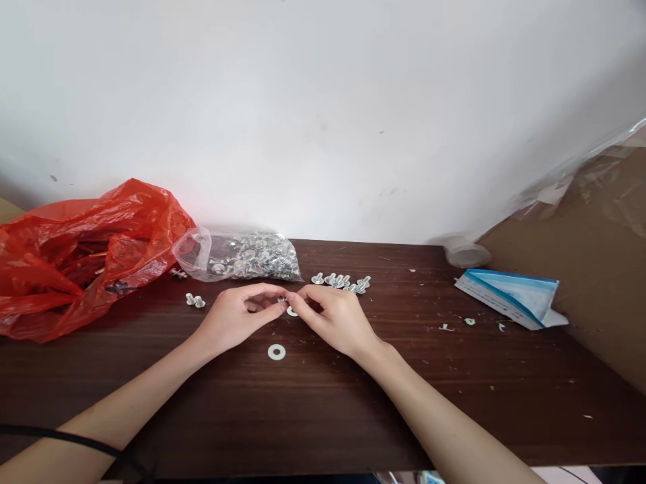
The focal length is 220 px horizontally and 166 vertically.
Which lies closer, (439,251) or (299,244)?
(299,244)

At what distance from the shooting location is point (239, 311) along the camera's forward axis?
217 mm

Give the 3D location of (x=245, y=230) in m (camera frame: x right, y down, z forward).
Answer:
(-0.153, -0.030, 0.402)

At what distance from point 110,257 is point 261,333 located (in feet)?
0.82

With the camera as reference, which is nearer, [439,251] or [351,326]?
[351,326]

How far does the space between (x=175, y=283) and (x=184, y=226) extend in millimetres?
122

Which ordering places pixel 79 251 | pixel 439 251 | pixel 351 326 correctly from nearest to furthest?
pixel 351 326
pixel 79 251
pixel 439 251

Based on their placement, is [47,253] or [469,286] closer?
[47,253]

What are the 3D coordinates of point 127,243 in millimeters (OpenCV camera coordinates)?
(-287, 2, 266)

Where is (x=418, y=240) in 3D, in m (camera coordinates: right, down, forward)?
(0.202, -0.004, 0.540)

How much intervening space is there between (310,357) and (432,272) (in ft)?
1.08

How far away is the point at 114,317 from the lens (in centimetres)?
23.3

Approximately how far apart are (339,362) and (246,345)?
0.12 meters

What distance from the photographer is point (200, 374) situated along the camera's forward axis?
208 millimetres

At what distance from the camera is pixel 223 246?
0.38m

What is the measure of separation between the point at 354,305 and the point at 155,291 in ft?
0.93

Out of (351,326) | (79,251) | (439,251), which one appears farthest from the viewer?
(439,251)

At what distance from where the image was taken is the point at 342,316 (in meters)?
0.23

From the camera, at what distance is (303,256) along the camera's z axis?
424mm

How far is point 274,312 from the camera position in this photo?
0.24 metres

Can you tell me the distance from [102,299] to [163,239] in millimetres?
120

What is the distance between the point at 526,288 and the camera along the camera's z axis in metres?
0.41

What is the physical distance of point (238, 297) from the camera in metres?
0.22
